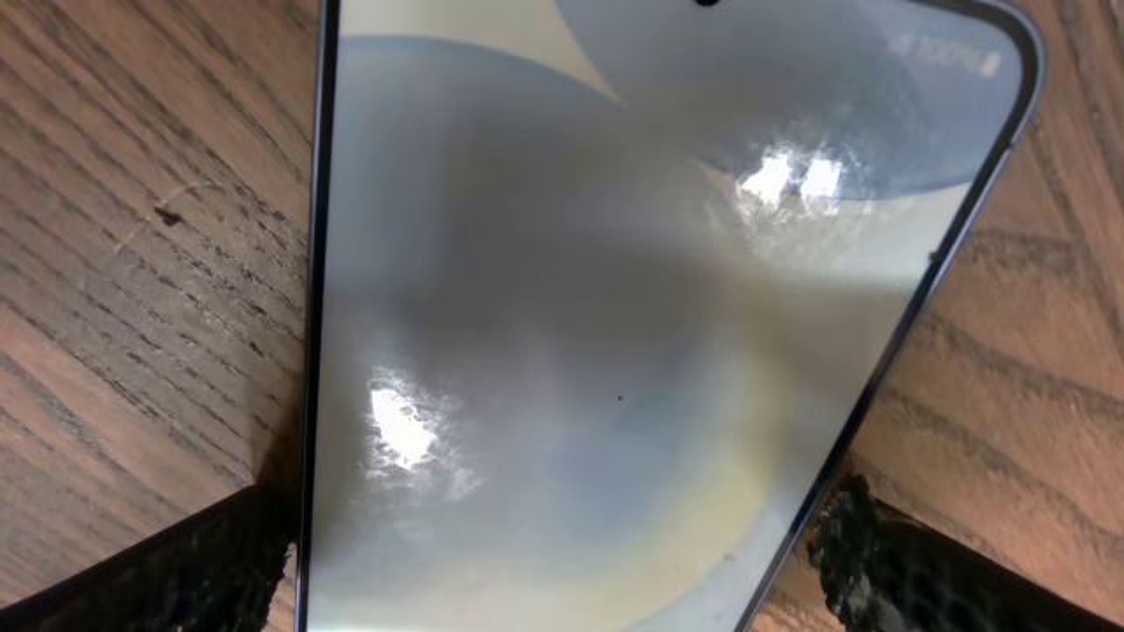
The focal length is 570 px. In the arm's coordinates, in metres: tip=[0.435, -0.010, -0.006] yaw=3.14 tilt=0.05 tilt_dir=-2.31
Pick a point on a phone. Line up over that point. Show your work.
Phone: at (650, 190)
Where the gripper would land: (557, 513)
Error right in the picture: about 0.012 m
Error up in the picture: about 0.054 m
Picture right, in the arm's axes = (cos(yaw), sin(yaw)) = (cos(3.14), sin(3.14)) = (-1.000, 0.002)
Picture up, in the arm's axes = (-sin(yaw), cos(yaw)) = (-0.002, -1.000)
Move = error right * picture right + error up * picture up = 0.012 * (-1.000, 0.002) + 0.054 * (-0.002, -1.000) = (-0.012, -0.054) m
New position = tip + move = (0.435, -0.010) + (-0.012, -0.054) = (0.423, -0.064) m
Distance to move = sqrt((-0.012)^2 + (-0.054)^2) = 0.055 m
Lined up before the move (within 0.02 m)? 0.055 >= 0.02, so no
